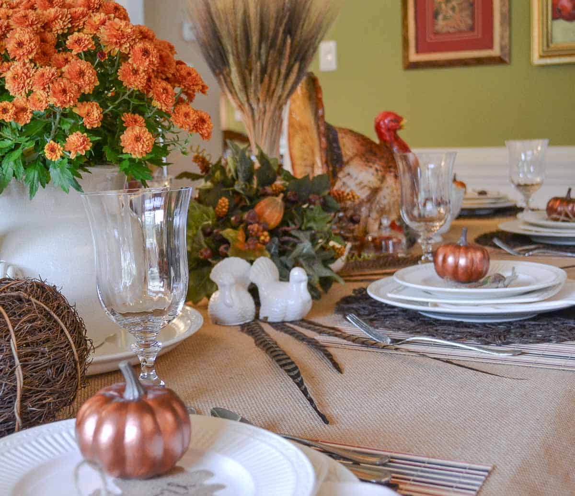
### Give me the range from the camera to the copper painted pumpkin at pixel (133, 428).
74.3cm

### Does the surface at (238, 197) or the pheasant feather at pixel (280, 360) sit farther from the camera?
The surface at (238, 197)

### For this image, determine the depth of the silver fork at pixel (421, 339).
110.6cm

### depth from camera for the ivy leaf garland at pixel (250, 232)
131.0cm

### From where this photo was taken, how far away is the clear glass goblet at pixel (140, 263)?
94.1cm

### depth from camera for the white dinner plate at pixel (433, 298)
117.0cm

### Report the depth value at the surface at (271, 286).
121.8cm

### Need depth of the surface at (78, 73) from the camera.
97.9cm

